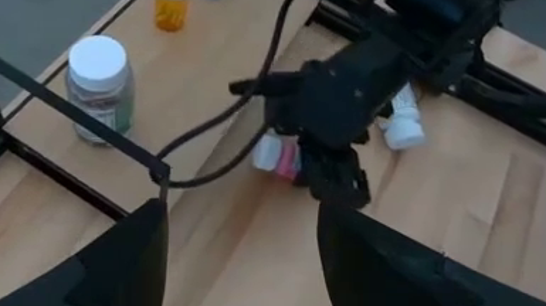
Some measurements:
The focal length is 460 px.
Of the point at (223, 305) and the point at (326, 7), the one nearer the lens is the point at (223, 305).
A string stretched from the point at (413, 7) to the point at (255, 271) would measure 11.7 inches.
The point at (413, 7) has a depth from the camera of 14.0 inches.
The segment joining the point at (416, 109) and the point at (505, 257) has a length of 8.0 inches.
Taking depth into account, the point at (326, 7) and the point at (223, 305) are 17.6 inches apart.
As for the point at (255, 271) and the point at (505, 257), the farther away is the point at (505, 257).
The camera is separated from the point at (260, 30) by 23.5 inches.
